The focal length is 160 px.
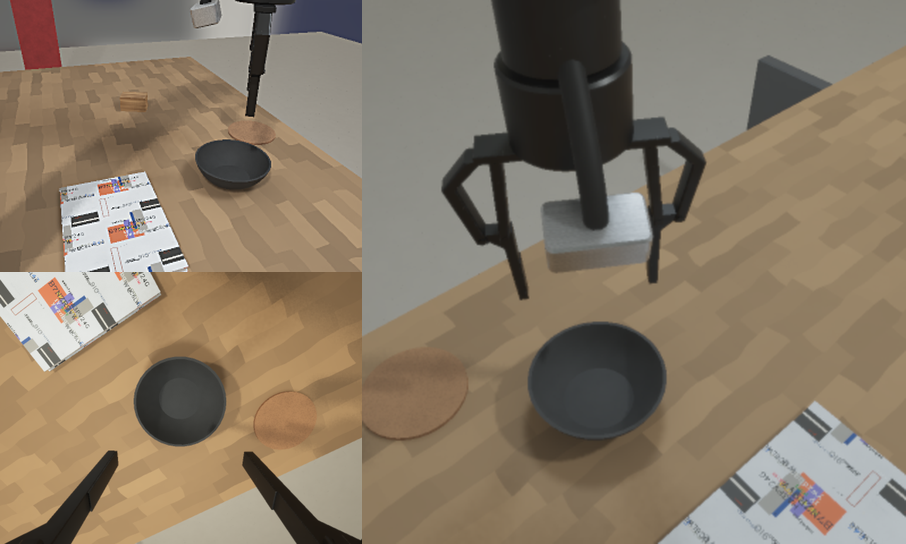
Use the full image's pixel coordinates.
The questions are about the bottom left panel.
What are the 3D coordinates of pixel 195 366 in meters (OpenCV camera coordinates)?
(0.018, -0.052, 0.202)

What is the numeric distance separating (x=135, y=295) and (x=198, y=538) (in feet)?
6.301

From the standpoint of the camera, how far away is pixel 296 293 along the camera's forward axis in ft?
0.672

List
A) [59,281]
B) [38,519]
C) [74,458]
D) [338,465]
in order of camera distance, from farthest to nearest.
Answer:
[338,465] > [38,519] > [74,458] > [59,281]

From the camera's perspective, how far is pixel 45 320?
0.203 m

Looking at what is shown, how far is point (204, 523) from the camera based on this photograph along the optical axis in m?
1.468

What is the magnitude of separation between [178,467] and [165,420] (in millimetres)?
90

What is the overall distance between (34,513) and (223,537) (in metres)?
1.735

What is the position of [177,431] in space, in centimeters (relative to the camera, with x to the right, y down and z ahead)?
(-0.5, 3.5, 23.5)

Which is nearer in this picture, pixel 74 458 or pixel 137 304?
pixel 137 304

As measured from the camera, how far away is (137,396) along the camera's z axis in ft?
0.661

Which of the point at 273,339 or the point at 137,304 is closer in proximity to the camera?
the point at 137,304

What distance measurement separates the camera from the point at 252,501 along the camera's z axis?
140.6 centimetres

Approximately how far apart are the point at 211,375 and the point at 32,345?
0.238 m

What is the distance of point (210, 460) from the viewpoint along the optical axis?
0.269 m

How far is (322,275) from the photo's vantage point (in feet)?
0.655

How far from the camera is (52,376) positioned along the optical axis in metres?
0.231
